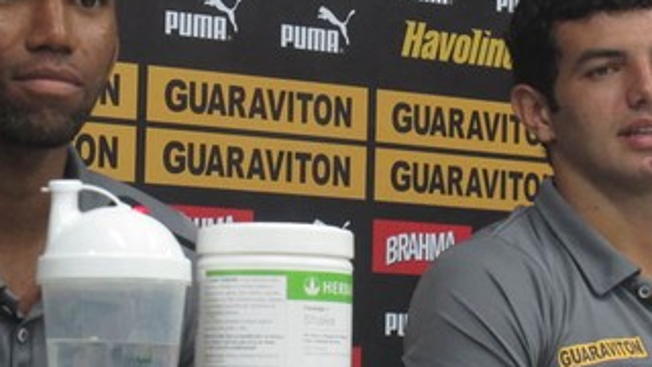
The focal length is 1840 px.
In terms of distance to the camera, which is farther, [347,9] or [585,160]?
[347,9]

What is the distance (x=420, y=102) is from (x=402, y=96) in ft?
0.12

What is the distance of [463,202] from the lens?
313 centimetres

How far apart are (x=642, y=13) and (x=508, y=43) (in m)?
0.20

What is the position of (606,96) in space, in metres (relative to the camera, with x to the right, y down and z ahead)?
(0.34, -0.11, 2.24)

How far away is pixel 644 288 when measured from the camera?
2127mm

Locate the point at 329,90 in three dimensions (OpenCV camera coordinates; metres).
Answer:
(0.00, -0.15, 3.01)

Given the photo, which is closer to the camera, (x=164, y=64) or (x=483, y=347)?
(x=483, y=347)

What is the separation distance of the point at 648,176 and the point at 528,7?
0.87 feet

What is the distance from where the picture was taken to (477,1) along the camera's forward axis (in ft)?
10.4

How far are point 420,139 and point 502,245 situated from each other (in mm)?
968

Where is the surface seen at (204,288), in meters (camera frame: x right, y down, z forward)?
(-0.07, 0.06, 1.00)

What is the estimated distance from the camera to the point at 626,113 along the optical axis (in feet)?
7.33

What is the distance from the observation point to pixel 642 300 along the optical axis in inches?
83.7

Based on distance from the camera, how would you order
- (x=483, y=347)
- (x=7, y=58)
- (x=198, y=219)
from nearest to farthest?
(x=7, y=58) → (x=483, y=347) → (x=198, y=219)

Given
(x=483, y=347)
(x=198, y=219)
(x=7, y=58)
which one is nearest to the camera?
(x=7, y=58)

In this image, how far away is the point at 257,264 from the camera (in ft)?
3.21

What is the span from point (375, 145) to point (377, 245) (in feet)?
0.54

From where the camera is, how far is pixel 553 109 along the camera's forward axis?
90.4 inches

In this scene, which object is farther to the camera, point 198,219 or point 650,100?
point 198,219

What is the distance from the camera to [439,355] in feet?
6.67

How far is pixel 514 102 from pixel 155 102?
2.31 ft

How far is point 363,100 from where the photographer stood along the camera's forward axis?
3.03 meters
